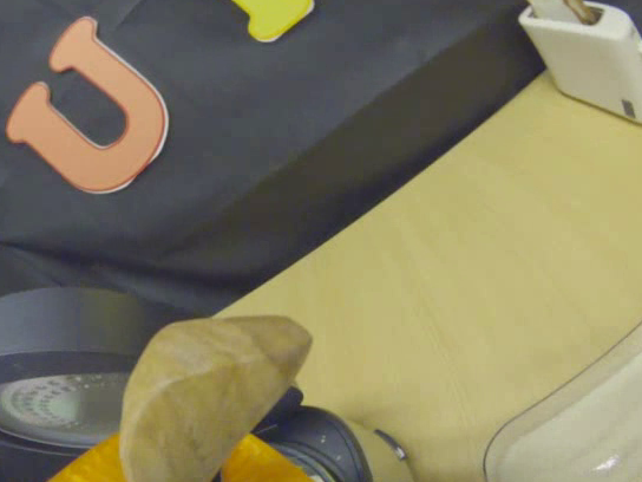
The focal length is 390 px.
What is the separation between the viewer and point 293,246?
0.785m

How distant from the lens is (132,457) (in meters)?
0.066

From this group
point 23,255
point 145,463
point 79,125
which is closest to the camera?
point 145,463

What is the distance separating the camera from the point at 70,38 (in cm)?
47.4

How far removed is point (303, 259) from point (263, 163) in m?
0.235

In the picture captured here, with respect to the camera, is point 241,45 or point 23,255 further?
point 23,255

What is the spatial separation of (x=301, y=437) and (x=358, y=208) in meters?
0.545

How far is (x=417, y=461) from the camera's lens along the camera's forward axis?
35.3 centimetres

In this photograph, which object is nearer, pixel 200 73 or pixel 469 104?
pixel 200 73

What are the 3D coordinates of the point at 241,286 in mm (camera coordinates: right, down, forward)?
(-180, 116, 871)

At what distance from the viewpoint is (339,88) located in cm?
56.7

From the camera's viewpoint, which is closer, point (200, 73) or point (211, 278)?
point (200, 73)

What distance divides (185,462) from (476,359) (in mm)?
411

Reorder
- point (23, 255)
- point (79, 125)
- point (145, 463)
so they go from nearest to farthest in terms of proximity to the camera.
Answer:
point (145, 463) < point (79, 125) < point (23, 255)

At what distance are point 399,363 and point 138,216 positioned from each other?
554 mm

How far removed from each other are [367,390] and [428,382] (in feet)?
0.281

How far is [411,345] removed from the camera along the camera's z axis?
0.482 meters

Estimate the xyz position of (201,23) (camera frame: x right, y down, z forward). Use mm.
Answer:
(-140, -378, 490)

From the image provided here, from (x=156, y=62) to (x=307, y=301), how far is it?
1.692ft

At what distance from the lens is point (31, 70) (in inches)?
19.50

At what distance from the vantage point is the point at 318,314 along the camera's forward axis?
2.068 feet

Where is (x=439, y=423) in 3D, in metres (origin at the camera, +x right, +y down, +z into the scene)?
(0.151, 0.212, 0.376)

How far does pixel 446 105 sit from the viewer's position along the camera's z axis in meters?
0.599
